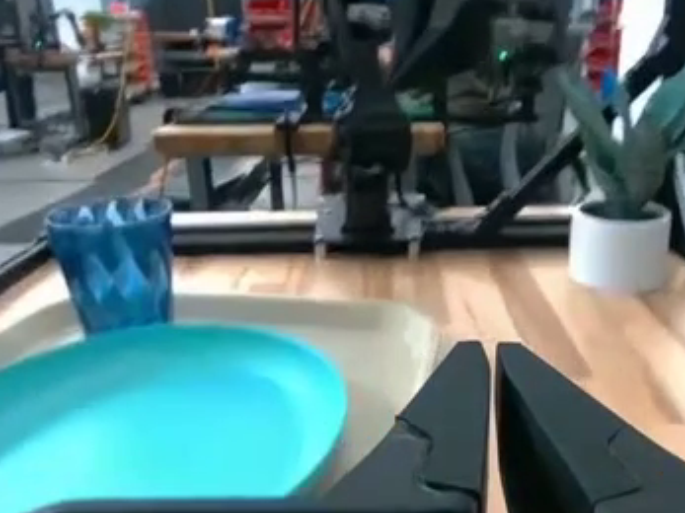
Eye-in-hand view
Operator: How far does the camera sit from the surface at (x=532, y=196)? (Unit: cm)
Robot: 73.7cm
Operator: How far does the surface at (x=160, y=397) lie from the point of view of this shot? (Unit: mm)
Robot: 469mm
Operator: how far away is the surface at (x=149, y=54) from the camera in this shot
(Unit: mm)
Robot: 5521mm
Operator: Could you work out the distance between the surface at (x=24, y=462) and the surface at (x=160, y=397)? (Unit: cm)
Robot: 8.9cm
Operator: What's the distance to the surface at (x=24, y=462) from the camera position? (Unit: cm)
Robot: 41.0cm
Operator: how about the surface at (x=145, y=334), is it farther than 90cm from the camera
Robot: No
